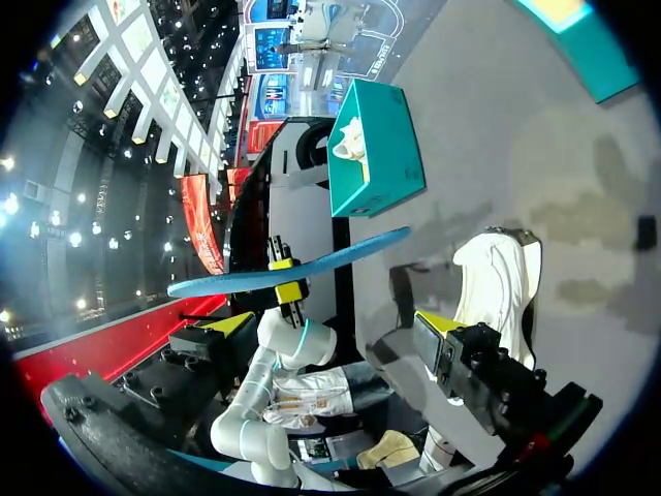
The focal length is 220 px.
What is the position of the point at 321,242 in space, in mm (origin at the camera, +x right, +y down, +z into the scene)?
(-167, 52, 2740)

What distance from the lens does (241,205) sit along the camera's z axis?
2570mm

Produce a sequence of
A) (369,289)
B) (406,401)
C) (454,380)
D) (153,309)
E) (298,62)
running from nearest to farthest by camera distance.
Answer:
1. (454,380)
2. (406,401)
3. (369,289)
4. (153,309)
5. (298,62)

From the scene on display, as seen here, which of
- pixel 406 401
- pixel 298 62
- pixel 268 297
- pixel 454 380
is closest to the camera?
pixel 454 380

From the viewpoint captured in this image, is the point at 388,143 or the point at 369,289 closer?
the point at 388,143

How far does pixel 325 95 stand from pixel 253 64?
298.9 centimetres

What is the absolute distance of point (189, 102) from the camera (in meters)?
4.980

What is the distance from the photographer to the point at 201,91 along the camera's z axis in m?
5.236

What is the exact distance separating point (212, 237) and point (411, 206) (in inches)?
249.62

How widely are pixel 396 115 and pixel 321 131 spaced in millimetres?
2660

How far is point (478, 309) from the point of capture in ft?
0.746

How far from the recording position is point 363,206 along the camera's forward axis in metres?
0.623

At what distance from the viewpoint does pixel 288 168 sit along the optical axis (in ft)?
8.908

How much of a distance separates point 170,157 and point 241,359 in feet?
23.852

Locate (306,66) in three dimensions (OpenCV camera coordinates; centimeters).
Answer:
(-78.1, -464.4, 456.9)

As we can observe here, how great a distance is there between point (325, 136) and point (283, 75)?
199.47 inches

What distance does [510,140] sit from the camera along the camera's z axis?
0.717 ft

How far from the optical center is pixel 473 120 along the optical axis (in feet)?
0.923

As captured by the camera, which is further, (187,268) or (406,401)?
(187,268)

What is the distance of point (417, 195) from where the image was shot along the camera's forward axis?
49.1 cm

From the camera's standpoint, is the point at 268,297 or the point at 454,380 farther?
the point at 268,297

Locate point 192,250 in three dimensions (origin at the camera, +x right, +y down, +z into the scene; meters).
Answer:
(-4.289, 0.376, 5.595)

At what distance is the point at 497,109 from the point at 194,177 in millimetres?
6993
